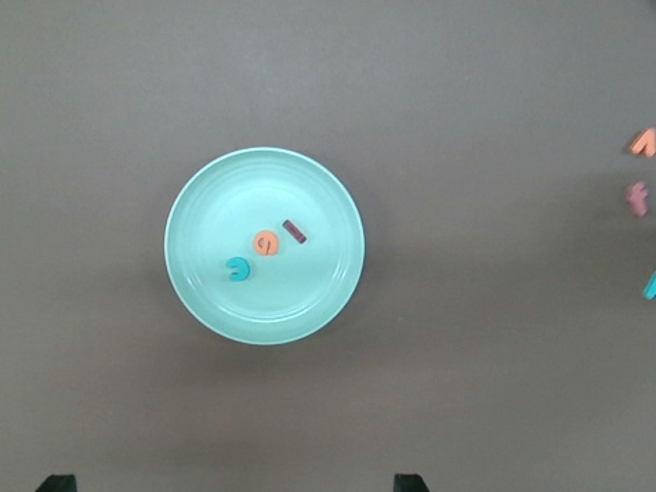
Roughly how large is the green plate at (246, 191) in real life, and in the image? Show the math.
True span ≈ 19.7 cm
Opposite edges: (194, 175), (334, 315)
Apparent span = sqrt((334 - 194)^2 + (315 - 175)^2) = 198 px
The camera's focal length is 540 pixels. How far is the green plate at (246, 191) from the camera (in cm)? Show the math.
Depth = focal length * true span / apparent span = 540 * 19.7 / 198 = 53.7 cm
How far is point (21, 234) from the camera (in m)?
0.556
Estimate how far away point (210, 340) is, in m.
0.581
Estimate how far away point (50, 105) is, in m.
0.526
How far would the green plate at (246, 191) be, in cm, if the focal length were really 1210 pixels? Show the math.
Depth = focal length * true span / apparent span = 1210 * 19.7 / 198 = 120.4 cm
